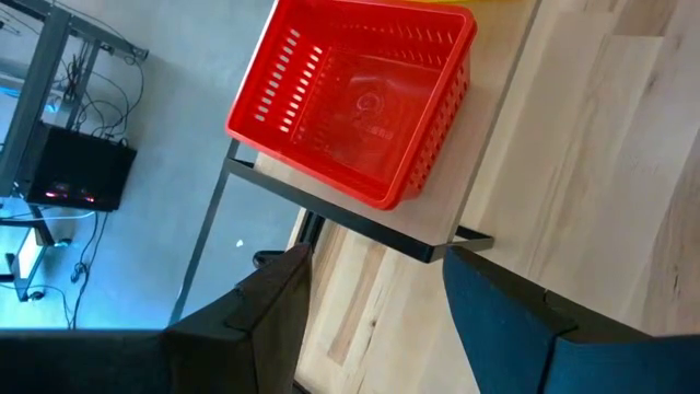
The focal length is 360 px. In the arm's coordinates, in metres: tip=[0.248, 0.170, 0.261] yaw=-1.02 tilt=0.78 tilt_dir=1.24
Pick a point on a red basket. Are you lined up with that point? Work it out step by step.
Red basket: at (353, 89)
Where the gripper would land, going straight down: (518, 275)
Offset right in the image ≈ -0.086 m
Offset up in the image ≈ 0.144 m
Image right, in the arm's axes = (cos(yaw), sin(yaw)) = (cos(-1.02), sin(-1.02)) = (0.523, -0.852)
Image up, in the arm's axes = (-sin(yaw), cos(yaw)) = (0.852, 0.523)
Move = offset right × image right + offset up × image up = -0.086 × (0.523, -0.852) + 0.144 × (0.852, 0.523) = (0.078, 0.149) m
Goal = tip + move = (0.248, 0.170) + (0.078, 0.149) = (0.326, 0.319) m
Distance to move = √(0.078² + 0.149²) = 0.168 m
Lined up (within 0.02 m)? 0.168 ≥ 0.02, so no
